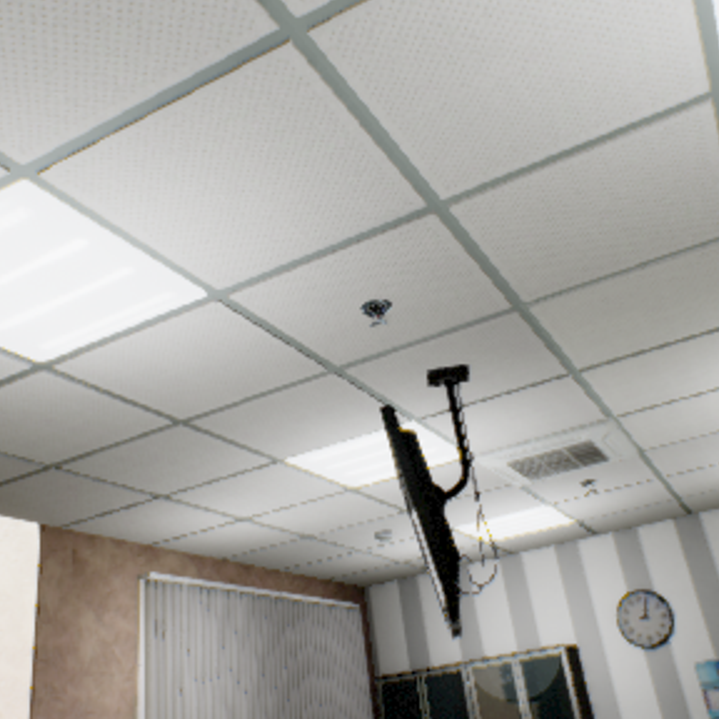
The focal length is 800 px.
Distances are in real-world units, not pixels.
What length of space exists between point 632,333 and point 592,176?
1.53 m

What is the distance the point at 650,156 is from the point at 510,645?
7.49 meters

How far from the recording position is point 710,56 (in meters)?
2.40

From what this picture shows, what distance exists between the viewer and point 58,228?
2758mm

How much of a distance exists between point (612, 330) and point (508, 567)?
5924 mm

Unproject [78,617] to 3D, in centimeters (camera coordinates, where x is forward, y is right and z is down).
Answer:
(605, -208, 190)

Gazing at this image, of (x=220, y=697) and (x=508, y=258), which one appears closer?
(x=508, y=258)

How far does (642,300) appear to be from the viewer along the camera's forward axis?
3.85 m

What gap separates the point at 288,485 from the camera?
5863 mm

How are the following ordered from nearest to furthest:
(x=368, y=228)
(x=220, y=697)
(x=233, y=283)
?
1. (x=368, y=228)
2. (x=233, y=283)
3. (x=220, y=697)

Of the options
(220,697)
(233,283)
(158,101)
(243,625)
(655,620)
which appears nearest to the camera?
(158,101)

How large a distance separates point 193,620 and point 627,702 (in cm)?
462

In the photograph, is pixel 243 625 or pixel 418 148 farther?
pixel 243 625

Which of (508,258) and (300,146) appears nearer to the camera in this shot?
(300,146)

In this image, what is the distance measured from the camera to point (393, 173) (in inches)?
107

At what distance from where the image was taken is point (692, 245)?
345 centimetres

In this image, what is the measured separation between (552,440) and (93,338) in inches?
130

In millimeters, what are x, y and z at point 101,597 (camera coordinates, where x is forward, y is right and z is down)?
(6302, -1997, 1825)

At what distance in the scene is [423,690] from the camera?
8.91 metres

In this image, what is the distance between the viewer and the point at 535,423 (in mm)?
5298

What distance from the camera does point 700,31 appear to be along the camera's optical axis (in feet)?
7.56

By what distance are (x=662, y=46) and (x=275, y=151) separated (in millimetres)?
1216

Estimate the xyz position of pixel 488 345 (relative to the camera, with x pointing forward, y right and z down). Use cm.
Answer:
(409, 66, -8)
